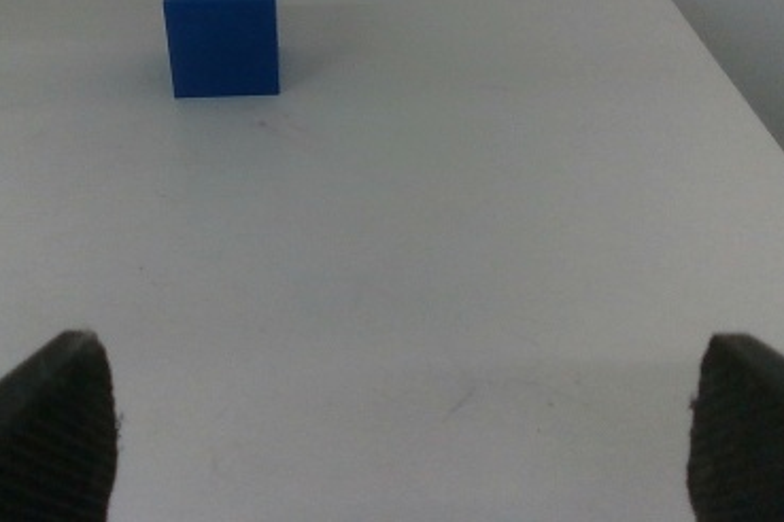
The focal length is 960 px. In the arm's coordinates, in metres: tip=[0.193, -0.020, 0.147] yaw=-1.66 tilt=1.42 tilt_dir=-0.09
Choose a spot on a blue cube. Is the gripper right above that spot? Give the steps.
Blue cube: at (226, 26)
Where the gripper would land: below the picture
Error right in the picture ≈ -0.067 m
Error up in the picture ≈ 0.330 m
Picture right, in the arm's axes = (cos(yaw), sin(yaw)) = (cos(-1.66), sin(-1.66)) = (-0.089, -0.996)
Picture up, in the arm's axes = (-sin(yaw), cos(yaw)) = (0.996, -0.089)
Move = error right * picture right + error up * picture up = -0.067 * (-0.089, -0.996) + 0.330 * (0.996, -0.089) = (0.335, 0.037) m
Target = tip + move = (0.193, -0.020) + (0.335, 0.037) = (0.528, 0.017) m
Distance to move = sqrt(0.335^2 + 0.037^2) = 0.337 m
Lined up (within 0.02 m)? 0.337 >= 0.02, so no
